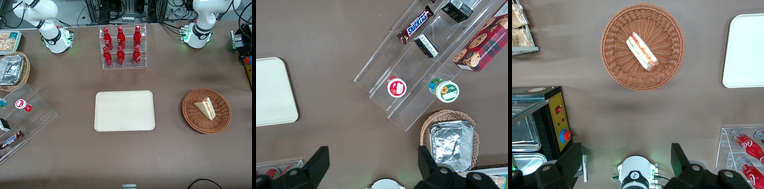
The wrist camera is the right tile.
From the jaws, how far left or right is the sandwich seen at (x=643, y=51)? (Unit: mm) A rough figure will do.

Close to 28 millimeters to the right.

How far away along the pointing direction is the sandwich seen at (x=643, y=51) from the gripper fingertips? (Unit: mm) A rough figure will do.

360 millimeters from the fingertips.

in my own camera frame should I move up or down so I'm pointing straight at the sandwich seen at (x=643, y=51)

Shift up.

